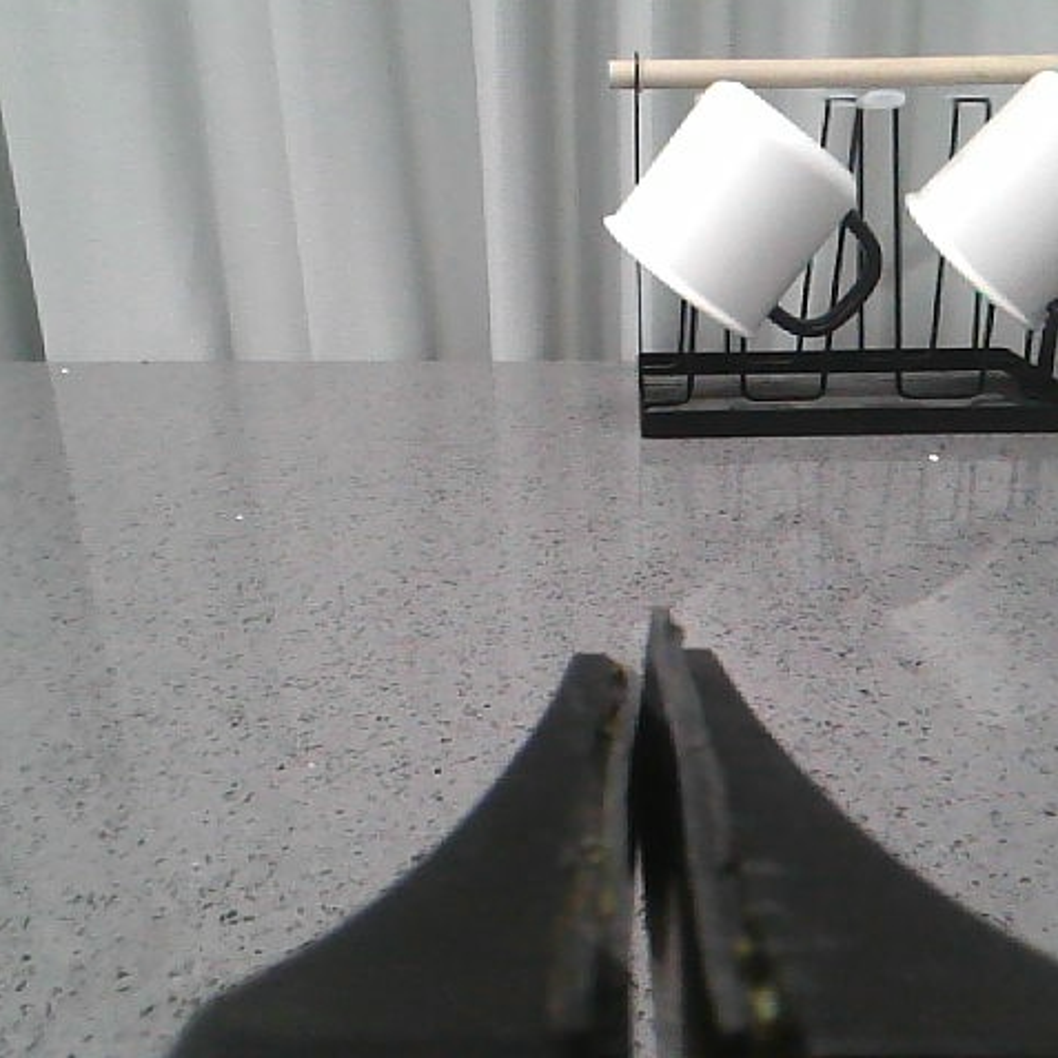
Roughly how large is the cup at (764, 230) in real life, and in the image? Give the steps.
True size ≈ 12.2 cm
Edge pixels: (661, 150), (859, 304)
Size in the image = √((859 − 661)² + (304 − 150)²) = 251 px
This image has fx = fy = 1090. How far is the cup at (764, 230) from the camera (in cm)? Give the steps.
Distance from the camera = focal length × true size ÷ size in the image = 1090 × 12.2 ÷ 251 = 53.0 cm
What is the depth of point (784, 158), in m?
0.48
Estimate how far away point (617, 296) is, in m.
0.71
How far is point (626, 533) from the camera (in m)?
0.44
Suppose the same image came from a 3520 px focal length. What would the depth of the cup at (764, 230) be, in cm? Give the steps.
Distance from the camera = focal length × true size ÷ size in the image = 3520 × 12.2 ÷ 251 = 171.1 cm
